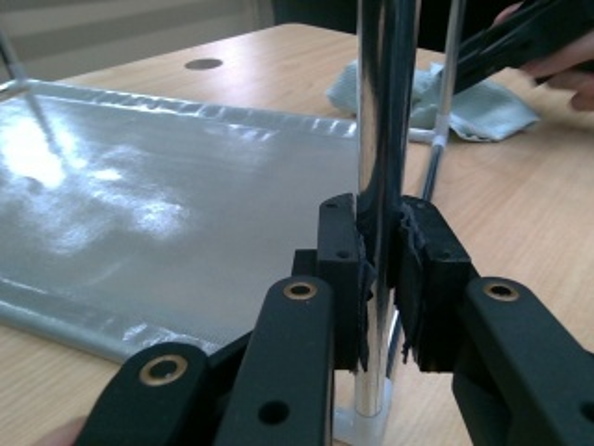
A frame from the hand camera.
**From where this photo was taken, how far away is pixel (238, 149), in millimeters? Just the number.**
353

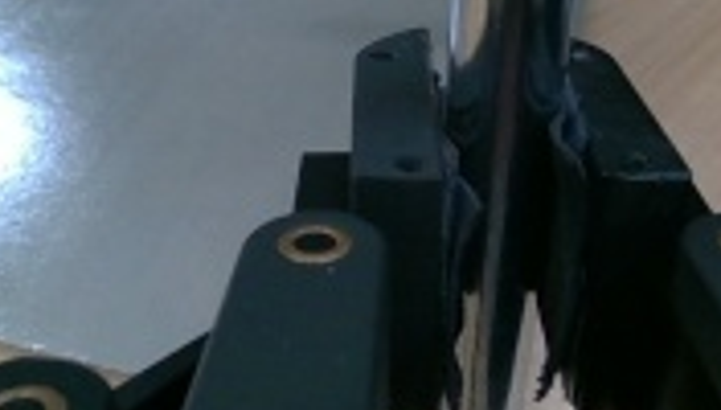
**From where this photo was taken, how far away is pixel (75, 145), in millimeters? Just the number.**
241

